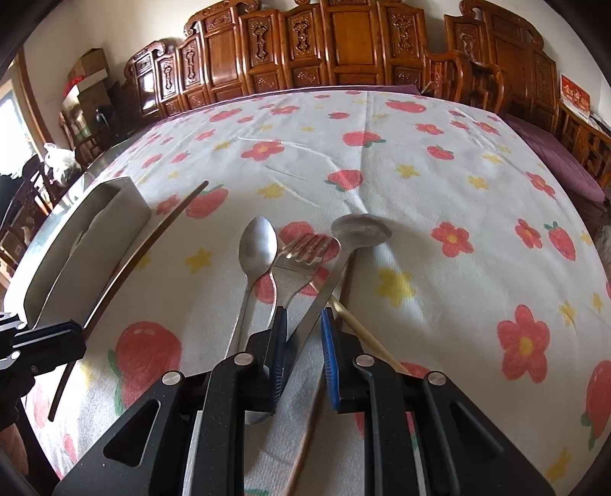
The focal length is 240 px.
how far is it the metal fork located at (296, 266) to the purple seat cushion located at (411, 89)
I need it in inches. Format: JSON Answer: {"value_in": 40.6}
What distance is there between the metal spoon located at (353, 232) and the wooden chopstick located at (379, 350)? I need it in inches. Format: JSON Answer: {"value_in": 3.3}
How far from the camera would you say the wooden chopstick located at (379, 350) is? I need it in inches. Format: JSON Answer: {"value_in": 4.6}
